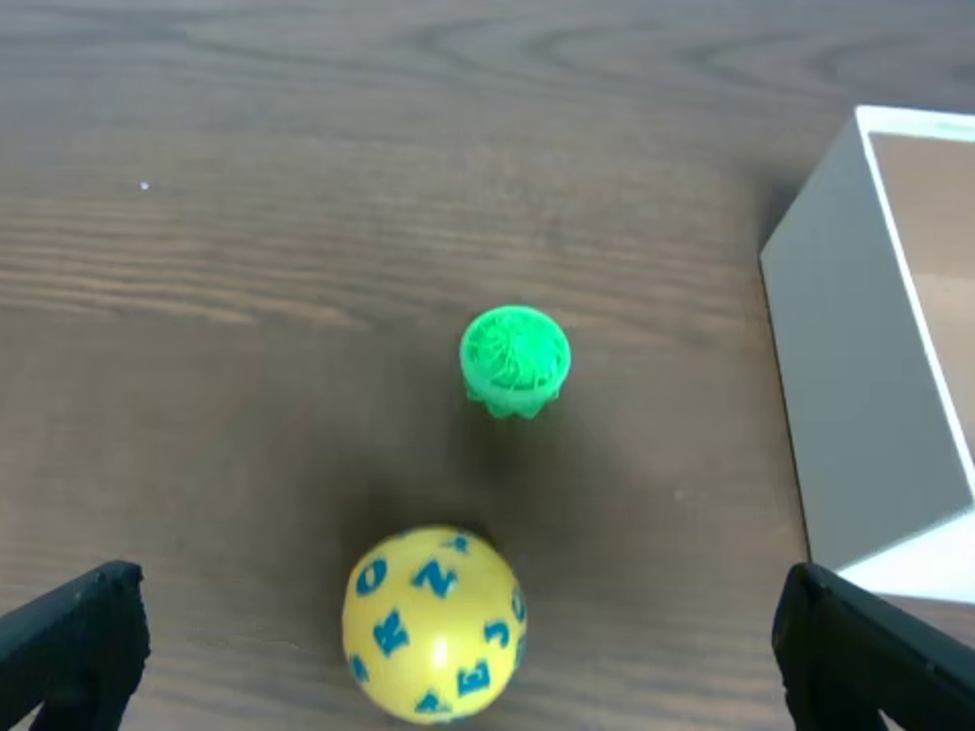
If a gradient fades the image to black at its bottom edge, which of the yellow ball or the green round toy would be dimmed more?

The yellow ball.

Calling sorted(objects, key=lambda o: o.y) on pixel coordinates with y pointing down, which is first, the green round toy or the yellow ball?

The green round toy.

